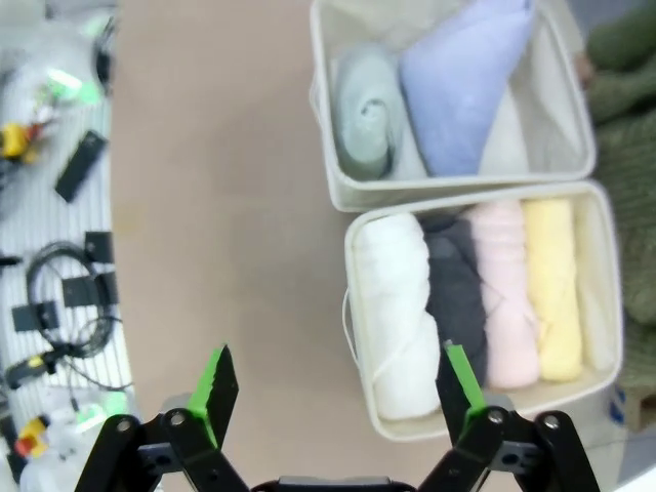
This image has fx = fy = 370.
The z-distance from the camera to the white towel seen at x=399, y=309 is 0.340 m.
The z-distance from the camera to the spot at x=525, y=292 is 0.372 m.
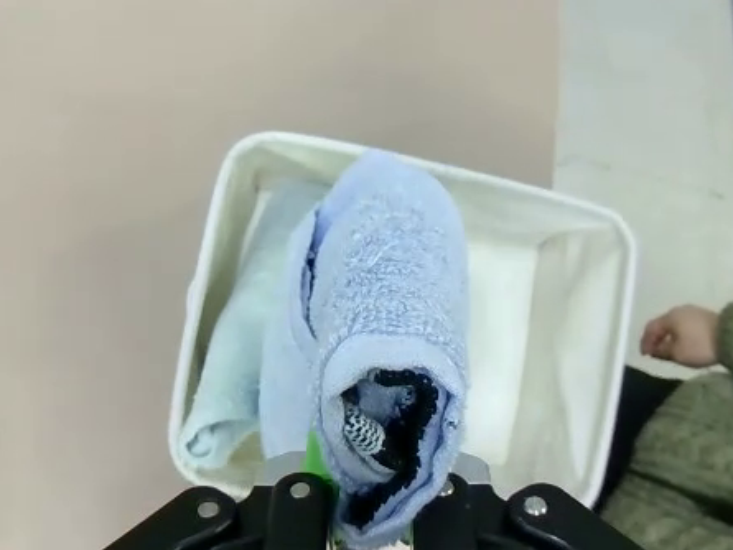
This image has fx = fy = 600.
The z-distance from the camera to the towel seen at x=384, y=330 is 0.103 m.
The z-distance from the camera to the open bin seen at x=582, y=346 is 0.416 m.
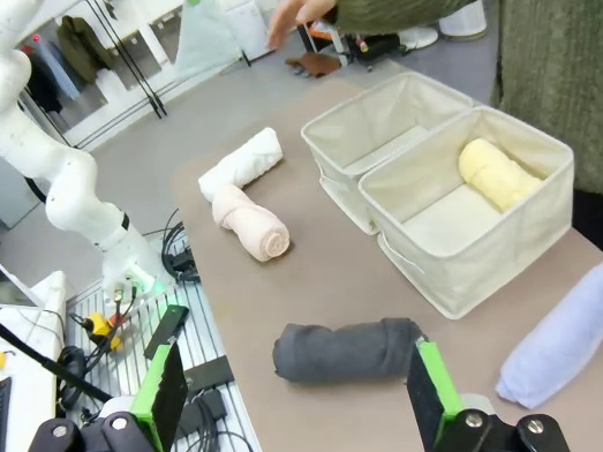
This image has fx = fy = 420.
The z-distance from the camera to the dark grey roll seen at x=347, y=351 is 0.519 m.
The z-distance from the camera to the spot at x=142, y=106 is 4.214 m.
